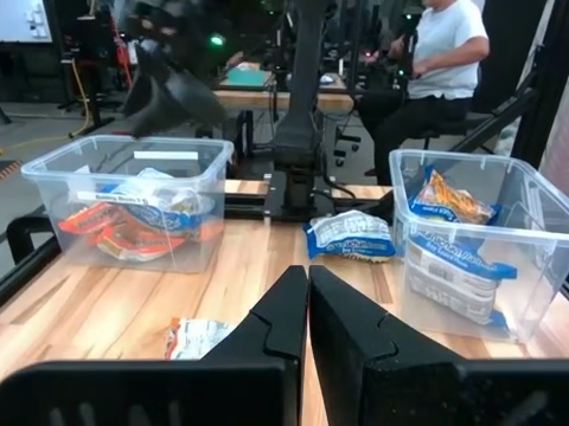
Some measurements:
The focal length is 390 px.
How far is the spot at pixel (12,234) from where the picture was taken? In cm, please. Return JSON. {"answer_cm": 58.7}
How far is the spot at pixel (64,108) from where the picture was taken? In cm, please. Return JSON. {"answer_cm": 493.4}
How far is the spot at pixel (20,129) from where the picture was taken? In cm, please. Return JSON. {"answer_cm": 420.7}
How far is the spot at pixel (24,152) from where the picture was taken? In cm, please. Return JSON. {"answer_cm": 348.7}
